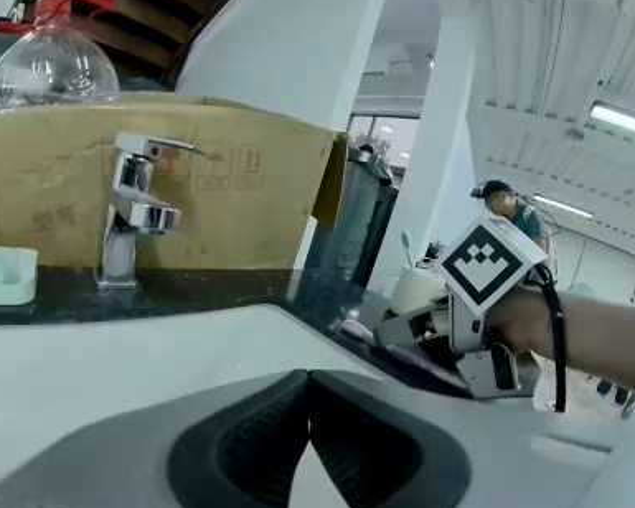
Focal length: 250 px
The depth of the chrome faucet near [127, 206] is 16.8 centimetres.
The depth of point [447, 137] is 134.6 centimetres.
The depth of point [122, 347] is 17.5 centimetres.
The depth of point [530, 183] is 339.8 centimetres.
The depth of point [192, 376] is 17.8 centimetres.
